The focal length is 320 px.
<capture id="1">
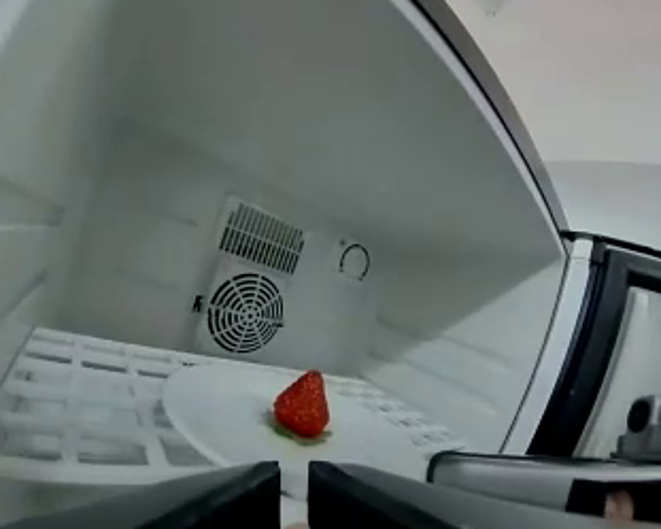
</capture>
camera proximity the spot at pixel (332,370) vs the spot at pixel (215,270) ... The spot at pixel (215,270)
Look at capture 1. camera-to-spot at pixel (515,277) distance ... 296 millimetres
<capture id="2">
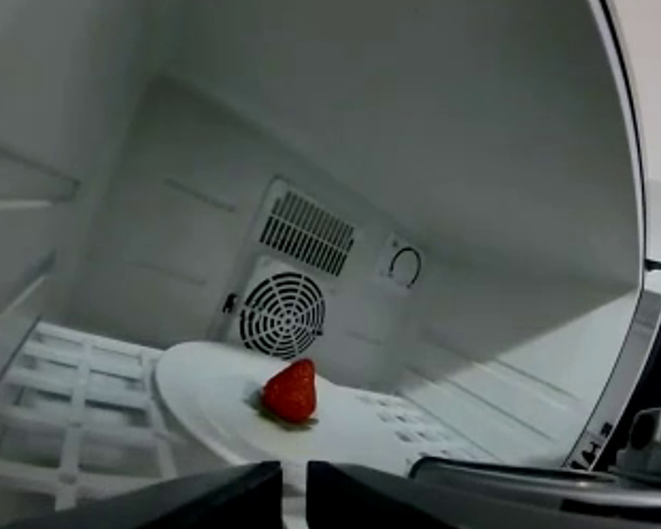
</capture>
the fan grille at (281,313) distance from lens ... 258 millimetres
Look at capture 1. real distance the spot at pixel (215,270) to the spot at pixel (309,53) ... 198 millimetres
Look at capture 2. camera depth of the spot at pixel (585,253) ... 209 millimetres
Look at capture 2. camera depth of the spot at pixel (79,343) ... 150 millimetres
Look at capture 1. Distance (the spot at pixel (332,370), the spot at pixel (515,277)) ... 231 millimetres
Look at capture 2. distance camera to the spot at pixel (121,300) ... 193 millimetres
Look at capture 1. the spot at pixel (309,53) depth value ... 136 millimetres
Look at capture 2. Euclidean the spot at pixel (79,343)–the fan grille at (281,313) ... 151 millimetres
